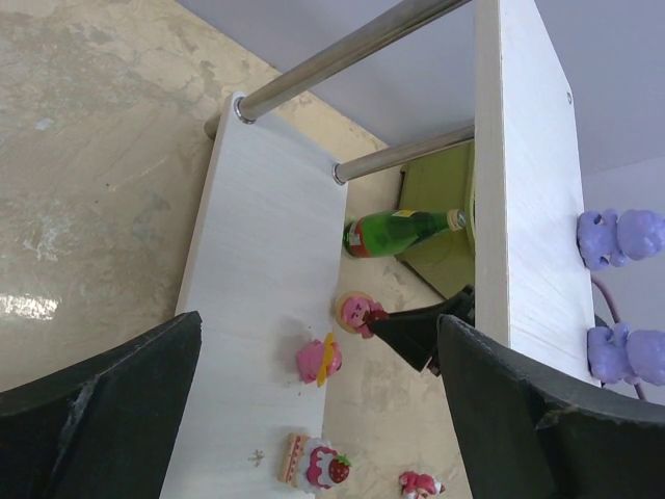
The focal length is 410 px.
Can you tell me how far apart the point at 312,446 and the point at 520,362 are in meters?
0.37

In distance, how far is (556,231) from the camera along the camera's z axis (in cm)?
26.2

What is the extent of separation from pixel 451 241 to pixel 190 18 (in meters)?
0.47

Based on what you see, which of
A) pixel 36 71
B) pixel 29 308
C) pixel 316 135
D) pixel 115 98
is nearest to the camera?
pixel 29 308

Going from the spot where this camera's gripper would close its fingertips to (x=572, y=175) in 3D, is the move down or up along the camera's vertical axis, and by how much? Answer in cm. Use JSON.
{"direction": "up", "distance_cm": 8.9}

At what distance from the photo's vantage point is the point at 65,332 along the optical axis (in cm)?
34.5

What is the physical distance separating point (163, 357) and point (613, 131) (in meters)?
0.86

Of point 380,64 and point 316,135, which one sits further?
point 316,135

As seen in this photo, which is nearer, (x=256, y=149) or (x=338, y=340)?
(x=256, y=149)

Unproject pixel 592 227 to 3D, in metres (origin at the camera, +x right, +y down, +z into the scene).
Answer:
(0.196, -0.020, 0.310)

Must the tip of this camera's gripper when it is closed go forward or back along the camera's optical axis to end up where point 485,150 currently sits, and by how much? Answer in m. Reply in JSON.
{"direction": "forward", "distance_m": 0.057}

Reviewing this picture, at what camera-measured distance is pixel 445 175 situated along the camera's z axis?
0.69 m

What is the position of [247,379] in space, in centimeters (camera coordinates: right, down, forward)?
(-9.1, 12.6, 40.1)

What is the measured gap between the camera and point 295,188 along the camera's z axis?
0.49 m

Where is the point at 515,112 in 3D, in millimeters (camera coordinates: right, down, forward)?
(99, -78, 225)

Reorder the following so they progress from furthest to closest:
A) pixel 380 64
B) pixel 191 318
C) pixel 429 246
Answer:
pixel 429 246 > pixel 380 64 > pixel 191 318

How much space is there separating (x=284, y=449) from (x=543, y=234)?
33.5 centimetres

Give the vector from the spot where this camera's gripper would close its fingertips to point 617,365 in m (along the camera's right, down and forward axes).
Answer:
(0.198, 0.052, 0.125)

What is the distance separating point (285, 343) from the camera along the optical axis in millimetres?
442

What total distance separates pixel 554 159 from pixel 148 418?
296 millimetres

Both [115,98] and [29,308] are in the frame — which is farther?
[115,98]

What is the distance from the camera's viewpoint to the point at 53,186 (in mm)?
352

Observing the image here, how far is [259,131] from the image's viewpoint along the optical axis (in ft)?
1.50

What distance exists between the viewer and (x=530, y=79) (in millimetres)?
262

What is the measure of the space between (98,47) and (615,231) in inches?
19.48

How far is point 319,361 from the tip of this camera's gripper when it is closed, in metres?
0.29

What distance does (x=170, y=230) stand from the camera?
1.408 feet
